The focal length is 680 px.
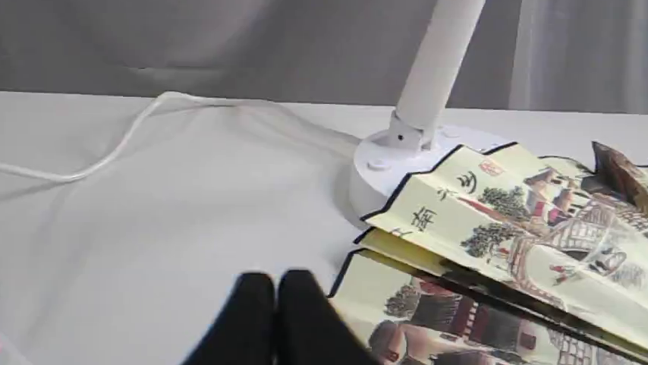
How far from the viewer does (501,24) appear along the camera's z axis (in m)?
1.278

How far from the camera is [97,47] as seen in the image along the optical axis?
4.090 feet

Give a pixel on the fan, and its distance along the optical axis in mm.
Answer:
(533,287), 421 mm

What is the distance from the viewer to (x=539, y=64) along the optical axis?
4.340ft

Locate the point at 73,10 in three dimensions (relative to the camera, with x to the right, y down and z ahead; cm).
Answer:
(-45.6, -31.4, 120.6)

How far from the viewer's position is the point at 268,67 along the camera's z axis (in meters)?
1.278

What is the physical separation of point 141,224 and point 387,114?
289mm

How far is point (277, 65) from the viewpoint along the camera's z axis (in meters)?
1.275

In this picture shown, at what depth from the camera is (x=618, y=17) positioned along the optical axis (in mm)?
1274

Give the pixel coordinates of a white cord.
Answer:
(37, 173)

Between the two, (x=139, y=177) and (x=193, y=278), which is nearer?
(x=193, y=278)

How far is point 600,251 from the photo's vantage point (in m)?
0.443

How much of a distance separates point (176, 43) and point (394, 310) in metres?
0.966

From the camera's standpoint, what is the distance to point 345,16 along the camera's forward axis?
122.7 cm

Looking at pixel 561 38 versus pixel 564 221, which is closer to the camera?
pixel 564 221

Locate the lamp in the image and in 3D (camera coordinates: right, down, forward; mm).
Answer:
(435, 66), at (79, -83, 495)

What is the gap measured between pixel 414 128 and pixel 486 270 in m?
0.139

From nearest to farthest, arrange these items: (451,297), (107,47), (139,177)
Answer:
1. (451,297)
2. (139,177)
3. (107,47)

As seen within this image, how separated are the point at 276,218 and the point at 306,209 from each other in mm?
26

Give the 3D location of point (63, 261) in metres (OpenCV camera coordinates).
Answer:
(-0.169, 0.051, 0.435)
